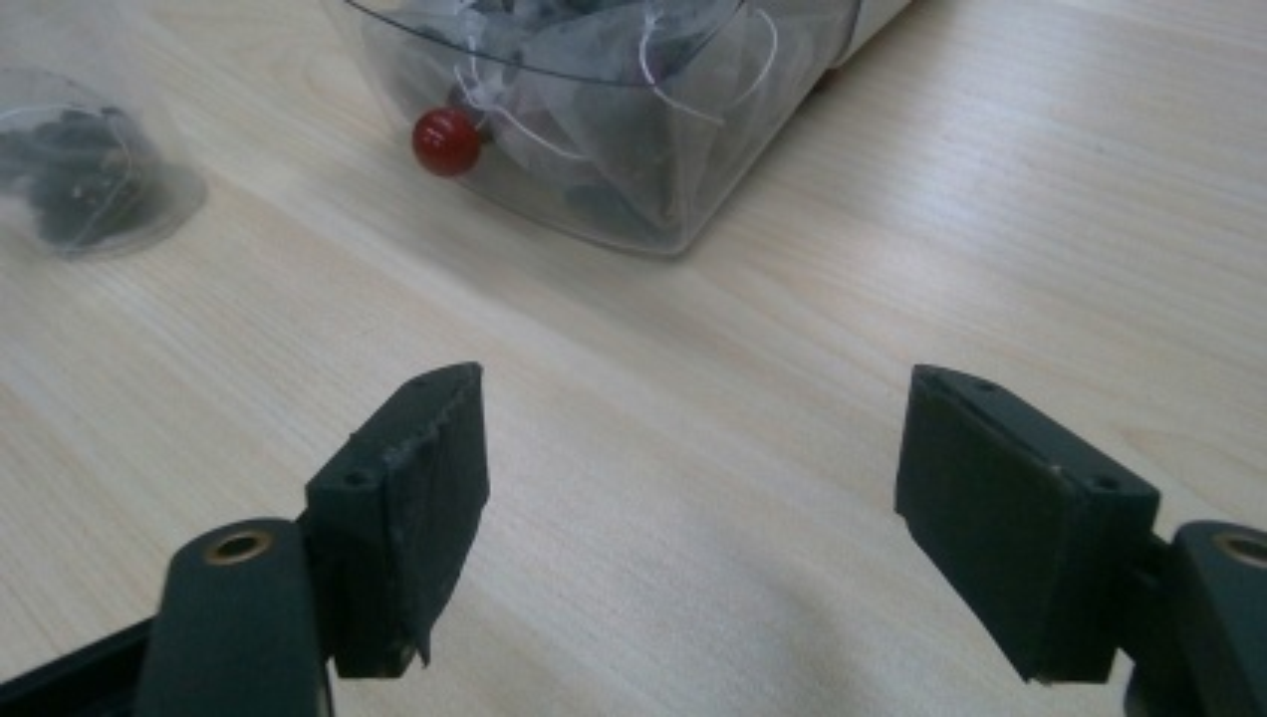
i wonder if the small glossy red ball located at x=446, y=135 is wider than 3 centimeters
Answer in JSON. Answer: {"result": false}
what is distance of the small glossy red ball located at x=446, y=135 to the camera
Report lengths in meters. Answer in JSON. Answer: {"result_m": 0.164}
